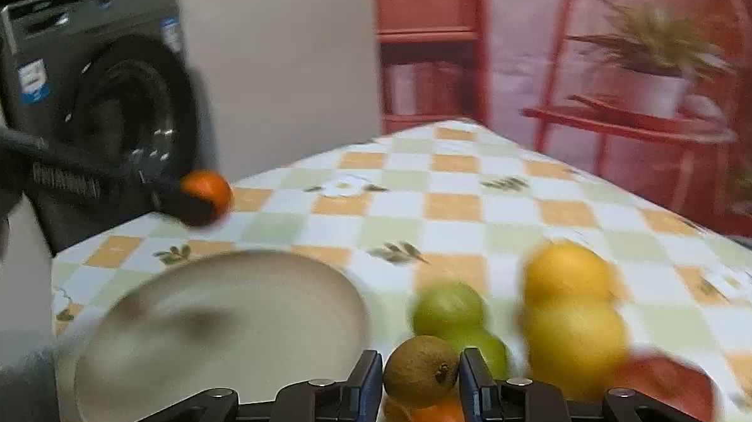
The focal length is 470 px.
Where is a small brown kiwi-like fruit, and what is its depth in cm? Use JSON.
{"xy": [421, 370], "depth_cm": 14.2}
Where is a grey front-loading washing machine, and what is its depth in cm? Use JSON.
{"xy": [96, 82], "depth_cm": 81.3}
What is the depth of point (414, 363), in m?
0.143
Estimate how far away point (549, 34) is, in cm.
78.0
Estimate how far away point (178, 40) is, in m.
1.118
